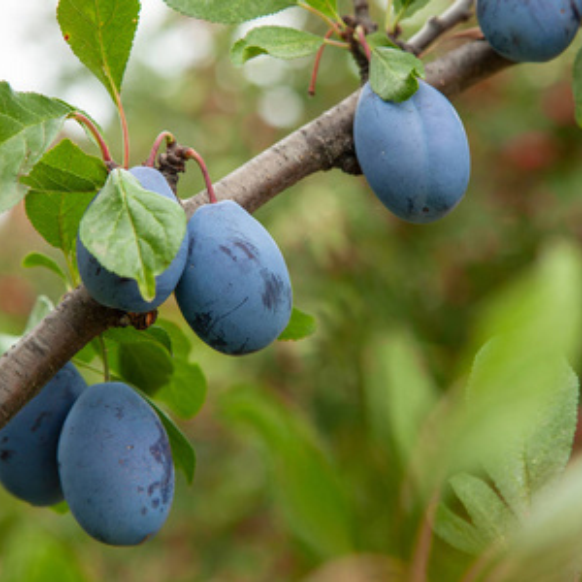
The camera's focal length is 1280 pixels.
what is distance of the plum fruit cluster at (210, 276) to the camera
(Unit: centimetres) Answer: Depth: 31.5cm.
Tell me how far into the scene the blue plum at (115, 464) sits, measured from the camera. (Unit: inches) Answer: Around 13.4in.
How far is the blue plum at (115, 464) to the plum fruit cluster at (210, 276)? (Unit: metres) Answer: My estimate is 0.062m.
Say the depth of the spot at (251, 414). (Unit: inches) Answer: Looks like 7.2in.
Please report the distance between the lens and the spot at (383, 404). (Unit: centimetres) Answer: About 18.1cm from the camera.
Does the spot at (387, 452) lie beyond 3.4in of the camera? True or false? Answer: True.
